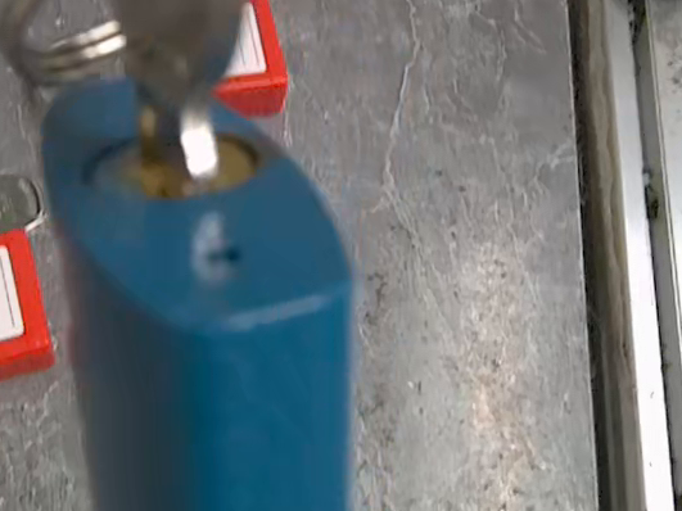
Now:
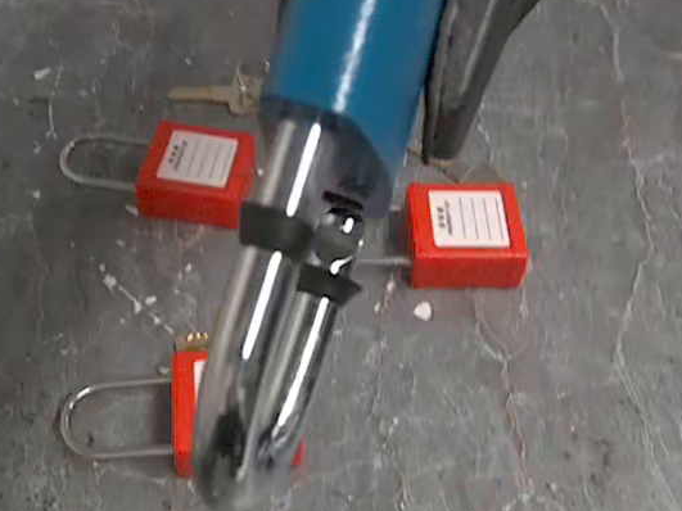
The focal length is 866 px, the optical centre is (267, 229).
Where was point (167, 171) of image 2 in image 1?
out of view
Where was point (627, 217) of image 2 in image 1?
[390, 10]
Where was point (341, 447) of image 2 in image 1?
hidden
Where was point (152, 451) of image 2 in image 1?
out of view
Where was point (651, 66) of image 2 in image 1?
out of view
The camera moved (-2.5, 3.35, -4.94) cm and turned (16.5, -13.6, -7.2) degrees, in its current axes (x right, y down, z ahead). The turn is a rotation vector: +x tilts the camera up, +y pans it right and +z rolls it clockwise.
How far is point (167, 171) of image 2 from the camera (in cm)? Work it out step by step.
Same point in image 1: out of view, so can't triangulate
Depth by eye ≈ 37.2 cm
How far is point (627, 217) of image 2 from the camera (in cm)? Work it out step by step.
Same point in image 1: (390, 10)
Lens distortion: small, but non-square pixels can throw off triangulation
Depth by eye ≈ 37.8 cm
